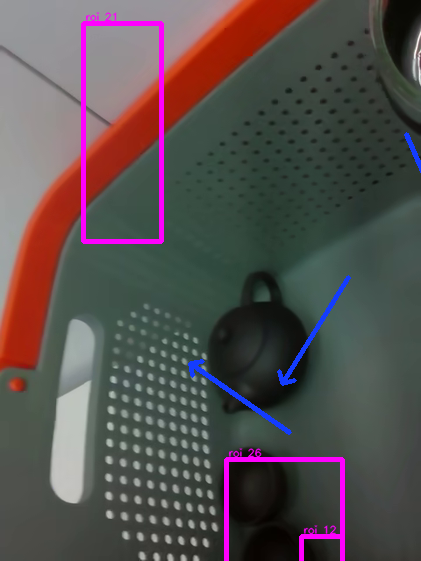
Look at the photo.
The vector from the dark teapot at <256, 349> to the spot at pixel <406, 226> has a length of 0.135 m.
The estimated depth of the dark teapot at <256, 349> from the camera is 0.361 m.
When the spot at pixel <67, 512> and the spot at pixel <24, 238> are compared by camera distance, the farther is the spot at pixel <24, 238>.
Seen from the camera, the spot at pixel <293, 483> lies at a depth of 0.353 m.
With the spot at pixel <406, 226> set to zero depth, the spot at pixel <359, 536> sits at -0.062 m.
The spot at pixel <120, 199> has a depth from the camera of 0.349 m.
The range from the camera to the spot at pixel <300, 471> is 0.354 m.
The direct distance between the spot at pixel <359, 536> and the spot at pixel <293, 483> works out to 0.055 m.
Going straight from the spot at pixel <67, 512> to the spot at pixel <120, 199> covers 0.187 m.
